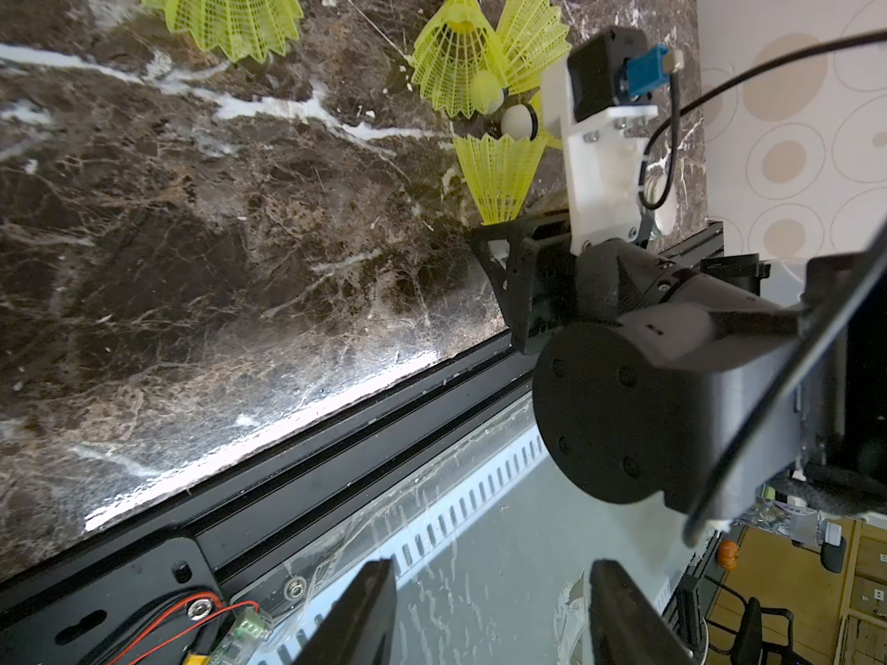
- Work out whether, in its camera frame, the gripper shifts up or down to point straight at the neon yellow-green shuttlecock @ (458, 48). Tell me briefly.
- Up, in the camera frame.
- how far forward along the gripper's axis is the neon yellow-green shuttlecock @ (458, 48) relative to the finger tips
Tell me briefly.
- 10.1in from the fingertips.
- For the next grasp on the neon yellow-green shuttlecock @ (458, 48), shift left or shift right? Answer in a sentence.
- The answer is left.
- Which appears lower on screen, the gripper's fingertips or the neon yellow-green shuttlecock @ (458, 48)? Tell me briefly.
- In the picture, the gripper's fingertips appear lower than the neon yellow-green shuttlecock @ (458, 48).
